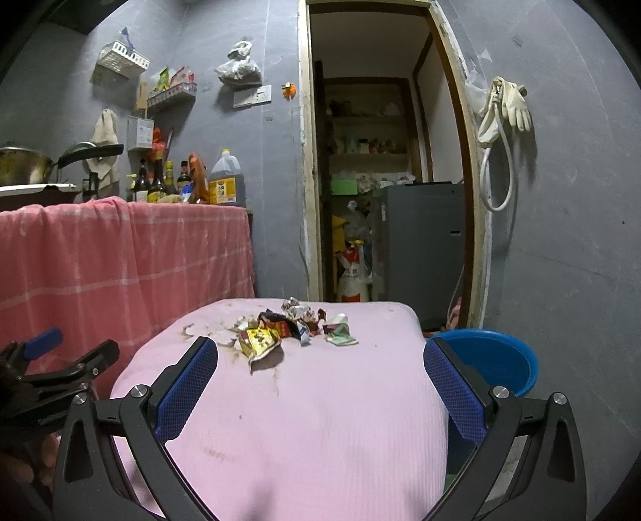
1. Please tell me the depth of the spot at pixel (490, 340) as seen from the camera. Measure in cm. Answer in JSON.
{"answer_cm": 45.4}
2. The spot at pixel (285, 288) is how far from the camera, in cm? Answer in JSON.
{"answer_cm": 97.5}
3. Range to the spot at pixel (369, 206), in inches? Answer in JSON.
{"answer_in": 68.6}
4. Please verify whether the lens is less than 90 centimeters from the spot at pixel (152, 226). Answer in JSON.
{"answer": true}
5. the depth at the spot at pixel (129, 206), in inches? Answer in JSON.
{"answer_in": 12.8}
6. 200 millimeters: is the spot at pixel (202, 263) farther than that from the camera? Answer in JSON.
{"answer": true}
